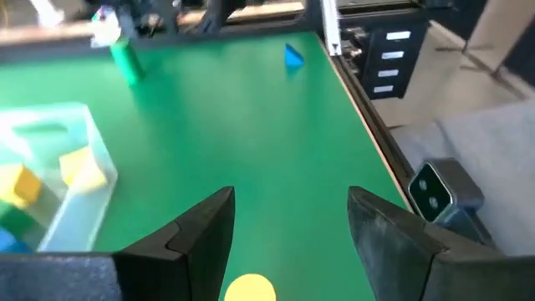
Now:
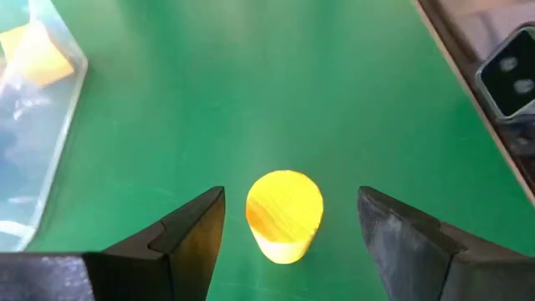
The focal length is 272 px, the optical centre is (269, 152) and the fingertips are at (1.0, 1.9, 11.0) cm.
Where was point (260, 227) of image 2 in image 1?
out of view
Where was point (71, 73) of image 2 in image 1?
[105, 184]
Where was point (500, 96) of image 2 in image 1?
[422, 206]
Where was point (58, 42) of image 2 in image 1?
[99, 161]
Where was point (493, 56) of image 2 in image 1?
[414, 177]
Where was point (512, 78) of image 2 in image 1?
[427, 195]
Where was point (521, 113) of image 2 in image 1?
[438, 221]
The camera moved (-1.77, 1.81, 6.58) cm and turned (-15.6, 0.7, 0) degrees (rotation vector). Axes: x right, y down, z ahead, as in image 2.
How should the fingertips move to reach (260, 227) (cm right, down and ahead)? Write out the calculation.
Match in image 1: out of view, so can't triangulate
Depth by eye ≈ 9.5 cm
Right of the camera = (x − centre x) × depth / focal length = (260 − 269) × 9.5 / 272 = -0.3 cm
Down from the camera = (y − centre y) × depth / focal length = (227 − 152) × 9.5 / 272 = 2.6 cm
From the fingertips = (right, down, depth) − fingertips = (-0.3, 2.6, 9.5) − (1.0, 1.9, 11.0) = (-1.3, 0.7, -1.5) cm
Between the fingers? yes
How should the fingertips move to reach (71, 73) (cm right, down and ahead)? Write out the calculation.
Match in image 1: (105, 184)
Lens distortion: small
With the camera's turn undone = (105, 184) rotated by (15.6, -0.7, 0) degrees = (100, 109)
Shift in y = 109 − 73 = 36 px
Pixels from centre = 109 − 152 = -43 px
Depth = (focal length × move down − pixels from centre × move ahead) / shift = (272 × 1.81 − (-43) × 6.58) / 36 = (492.32 − (-282.94)) / 36 = 775.26 / 36 = 21.5 cm
Right of the camera ≈ -15.9 cm
Down from the camera ≈ -6.4 cm
From the fingertips = (right, down, depth) − fingertips = (-15.9, -6.4, 21.5) − (1.0, 1.9, 11.0) = (-16.9, -8.3, 10.5) cm
Between the fingers? no
